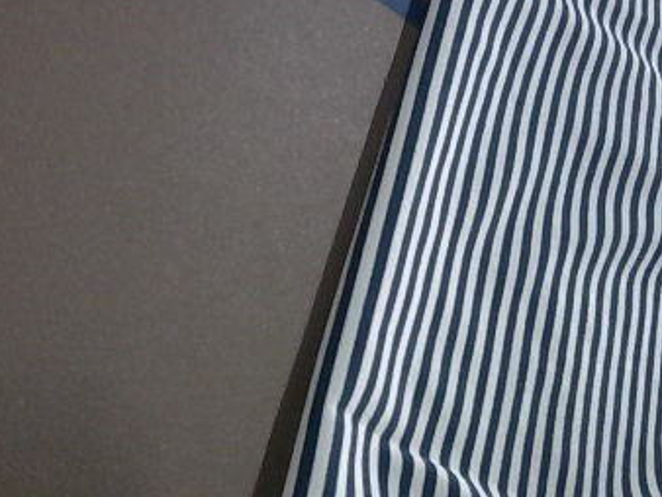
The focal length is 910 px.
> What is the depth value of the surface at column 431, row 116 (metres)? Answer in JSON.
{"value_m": 0.24}
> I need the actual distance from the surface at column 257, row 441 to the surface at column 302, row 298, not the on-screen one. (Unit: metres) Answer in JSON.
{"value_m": 0.04}
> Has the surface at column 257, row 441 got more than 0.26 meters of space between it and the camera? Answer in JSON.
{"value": false}
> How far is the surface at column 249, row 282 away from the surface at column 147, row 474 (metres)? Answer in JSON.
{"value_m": 0.05}
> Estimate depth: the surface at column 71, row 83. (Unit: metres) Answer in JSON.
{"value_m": 0.19}
